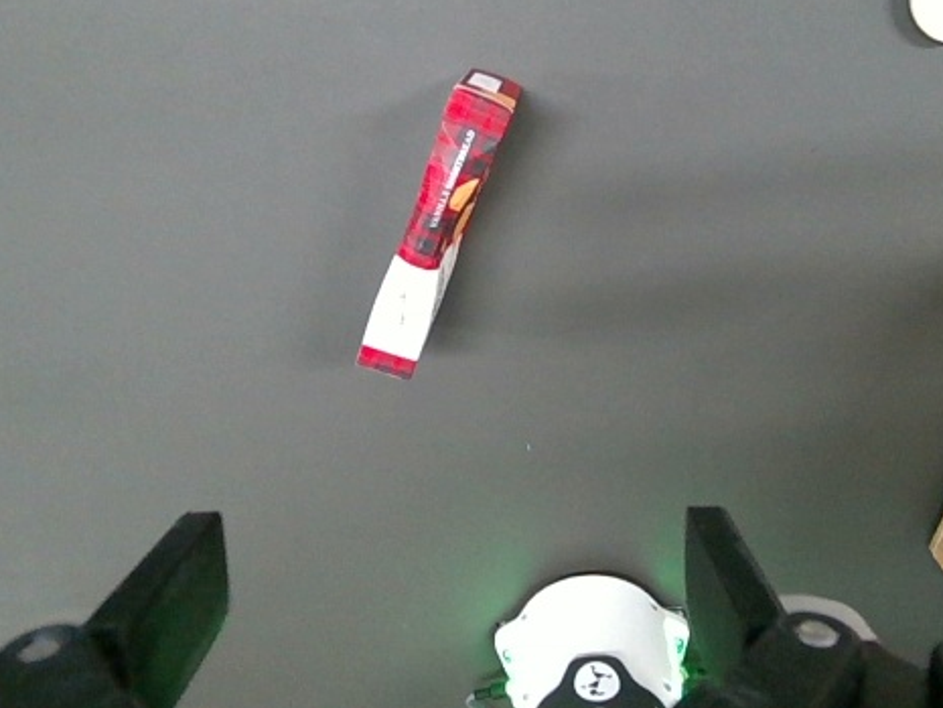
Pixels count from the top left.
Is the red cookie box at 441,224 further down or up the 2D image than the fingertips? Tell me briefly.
In the 2D image, the red cookie box at 441,224 appears further up.

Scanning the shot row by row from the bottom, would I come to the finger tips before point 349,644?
No.

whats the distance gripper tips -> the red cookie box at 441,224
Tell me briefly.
About 38.7 cm from the red cookie box at 441,224.

